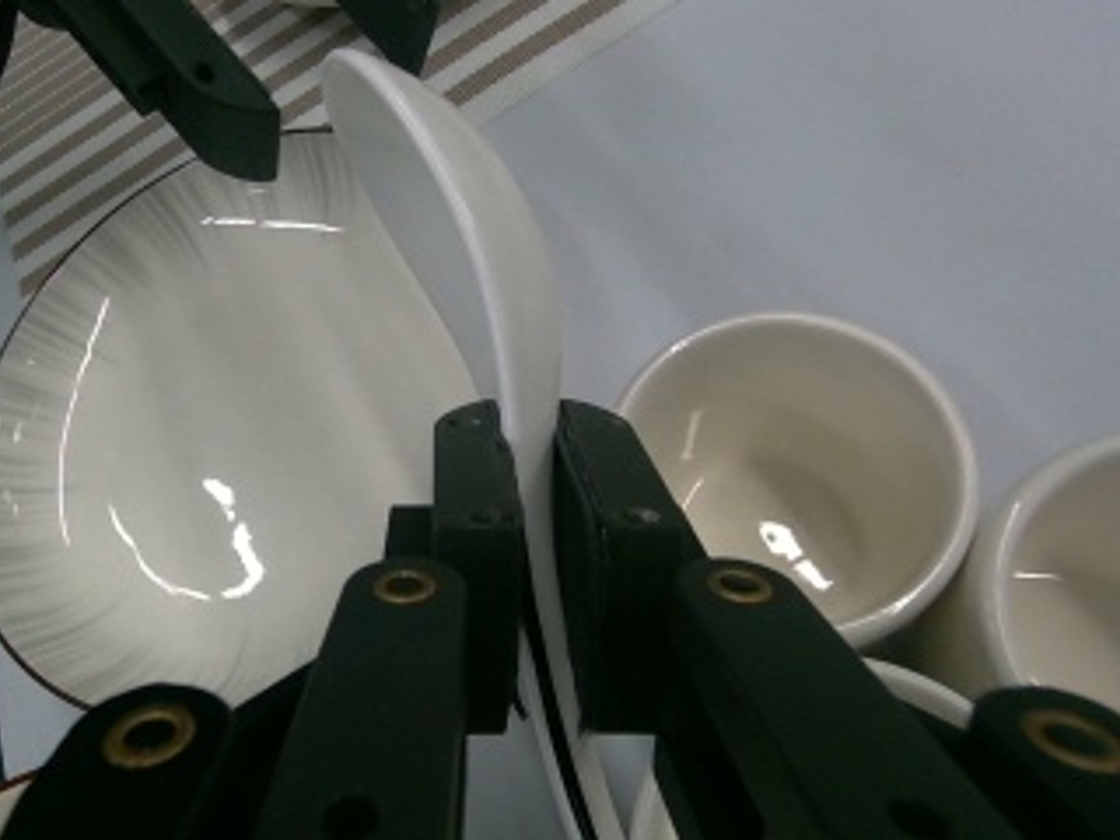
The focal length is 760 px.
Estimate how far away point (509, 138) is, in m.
0.271
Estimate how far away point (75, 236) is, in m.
0.324
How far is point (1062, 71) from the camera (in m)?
0.219
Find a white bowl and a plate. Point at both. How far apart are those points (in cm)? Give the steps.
White bowl: pixel (796, 425), depth ≈ 16.9 cm
Plate: pixel (232, 376), depth ≈ 25.2 cm
Gap across the image ≈ 15.1 cm
Depth gap = 25.2 - 16.9 = 8.3 cm
Total distance = sqrt(gap across the image^2 + depth gap^2) = sqrt(15.1^2 + 8.3^2) = 17.2 cm
